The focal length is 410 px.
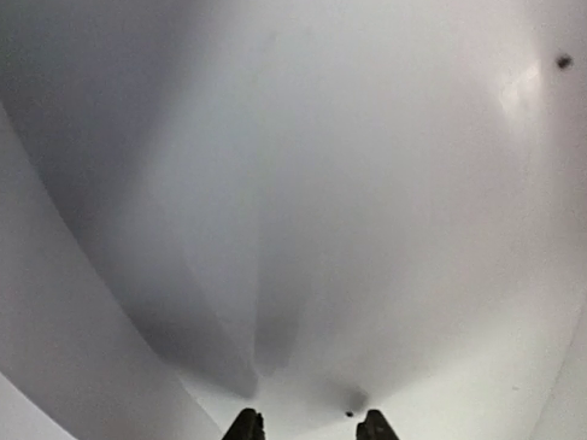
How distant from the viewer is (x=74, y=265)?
7.7cm

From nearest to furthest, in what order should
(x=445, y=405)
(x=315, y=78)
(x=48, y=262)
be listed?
(x=315, y=78)
(x=48, y=262)
(x=445, y=405)

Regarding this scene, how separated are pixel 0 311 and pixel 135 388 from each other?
43 mm

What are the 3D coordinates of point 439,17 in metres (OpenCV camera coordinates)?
(0.018, -0.025, 0.043)

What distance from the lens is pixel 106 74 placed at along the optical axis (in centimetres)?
5.4

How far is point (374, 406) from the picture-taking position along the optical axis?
0.099 metres

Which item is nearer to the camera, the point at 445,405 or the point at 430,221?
the point at 430,221

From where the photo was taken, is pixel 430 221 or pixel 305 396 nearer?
pixel 430 221

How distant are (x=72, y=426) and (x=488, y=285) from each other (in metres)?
0.087

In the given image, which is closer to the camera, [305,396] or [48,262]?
[48,262]

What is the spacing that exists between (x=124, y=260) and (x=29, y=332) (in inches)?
0.97

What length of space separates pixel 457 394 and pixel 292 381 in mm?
43

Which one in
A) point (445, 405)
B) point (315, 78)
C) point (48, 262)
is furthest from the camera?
point (445, 405)

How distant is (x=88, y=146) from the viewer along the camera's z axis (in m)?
0.063

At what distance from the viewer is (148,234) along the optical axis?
7.3 centimetres

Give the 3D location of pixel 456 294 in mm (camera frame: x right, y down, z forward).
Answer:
(30, 14, 70)

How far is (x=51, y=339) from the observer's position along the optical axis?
69 mm

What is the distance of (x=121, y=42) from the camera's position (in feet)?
0.166

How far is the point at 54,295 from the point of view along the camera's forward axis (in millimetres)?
71

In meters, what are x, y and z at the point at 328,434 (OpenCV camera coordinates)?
(0.010, 0.066, 0.113)

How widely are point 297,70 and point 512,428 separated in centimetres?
11.9

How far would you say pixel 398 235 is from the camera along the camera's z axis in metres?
0.064

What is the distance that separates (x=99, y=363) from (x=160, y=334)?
0.057 feet
